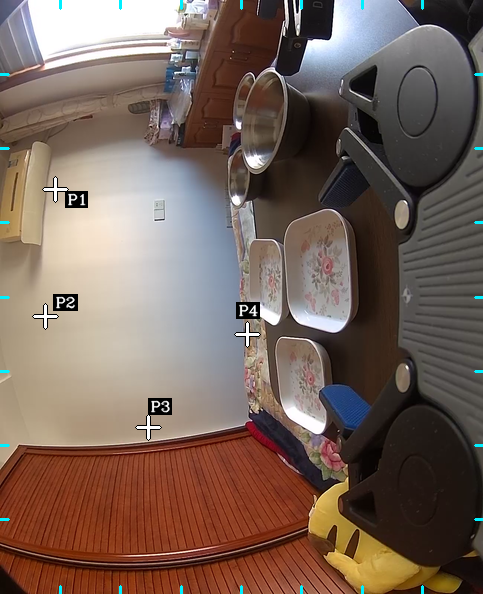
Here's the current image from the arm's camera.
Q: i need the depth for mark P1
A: Roughly 5.8 ft.
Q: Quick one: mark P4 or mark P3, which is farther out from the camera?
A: Looks like mark P3.
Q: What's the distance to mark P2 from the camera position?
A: 5.8 ft from the camera.
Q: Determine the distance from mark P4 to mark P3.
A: It's about 4.4 ft.
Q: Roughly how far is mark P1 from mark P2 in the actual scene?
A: Just about 3.6 ft.
